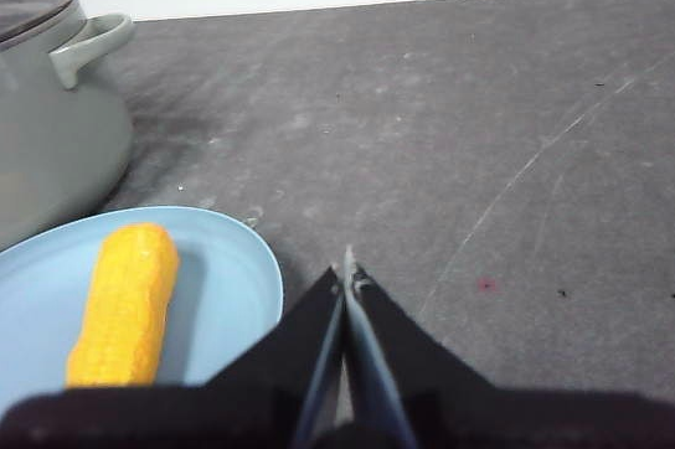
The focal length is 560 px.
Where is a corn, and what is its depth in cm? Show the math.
Pixel: (128, 300)
Endpoints: (86, 300), (167, 318)
Span in the image = sqrt((167 - 86)^2 + (318 - 300)^2) = 83 px
Actual span ≈ 3.9 cm
Distance = focal length * actual span / span in the image = 560 * 3.9 / 83 = 26.3 cm
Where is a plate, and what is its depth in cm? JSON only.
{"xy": [223, 259], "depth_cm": 32.7}
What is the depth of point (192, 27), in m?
0.771
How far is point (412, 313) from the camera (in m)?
0.286
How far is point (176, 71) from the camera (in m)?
0.633
